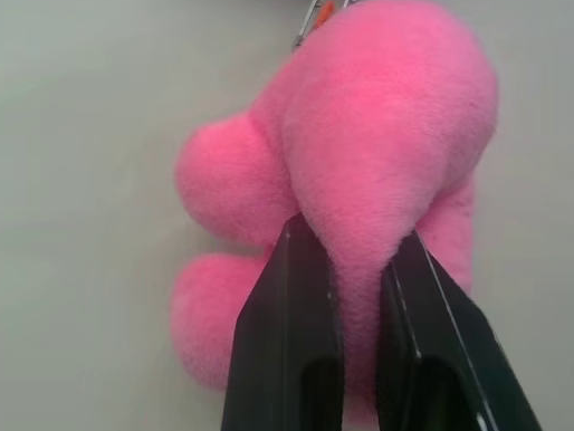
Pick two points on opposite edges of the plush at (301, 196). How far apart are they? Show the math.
True size ≈ 6.9 cm
Edges: (175, 176), (471, 223)
Size in pixels = √((471 − 175)² + (223 − 176)²) = 300 px
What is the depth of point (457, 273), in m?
0.087
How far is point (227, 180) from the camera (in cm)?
9.5
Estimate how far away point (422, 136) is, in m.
0.073
